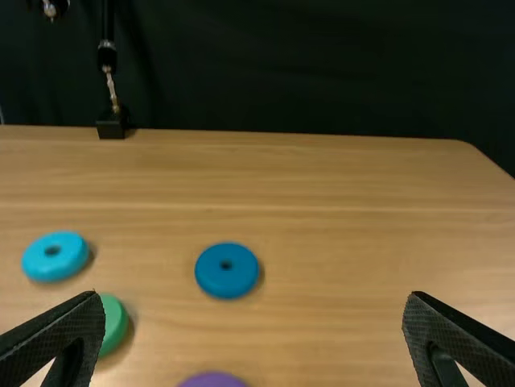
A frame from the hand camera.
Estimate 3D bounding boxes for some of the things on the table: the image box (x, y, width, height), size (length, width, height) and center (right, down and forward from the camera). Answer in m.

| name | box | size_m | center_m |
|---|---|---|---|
| blue disc | [195, 243, 65, 56] | [0.064, 0.059, 0.020] | [-0.031, 0.083, 0.327] |
| blue disc | [22, 231, 67, 51] | [0.060, 0.055, 0.020] | [-0.213, 0.071, 0.328] |

